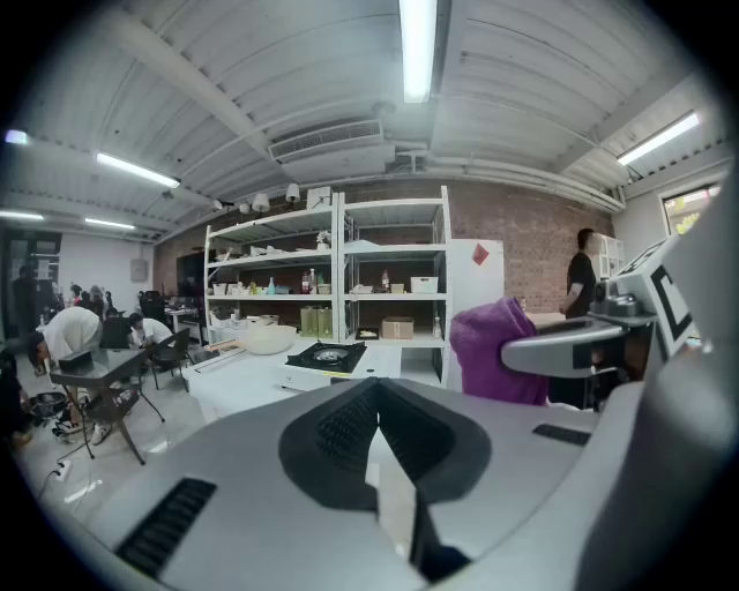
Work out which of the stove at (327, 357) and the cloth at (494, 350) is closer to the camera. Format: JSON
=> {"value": "cloth"}
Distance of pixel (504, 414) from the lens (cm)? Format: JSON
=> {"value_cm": 4.9}
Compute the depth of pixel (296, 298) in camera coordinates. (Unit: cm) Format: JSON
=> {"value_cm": 164.7}
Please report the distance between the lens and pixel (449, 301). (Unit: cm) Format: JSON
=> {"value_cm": 143.0}
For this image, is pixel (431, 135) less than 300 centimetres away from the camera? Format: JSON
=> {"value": true}
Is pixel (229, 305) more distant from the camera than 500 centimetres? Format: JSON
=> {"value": false}
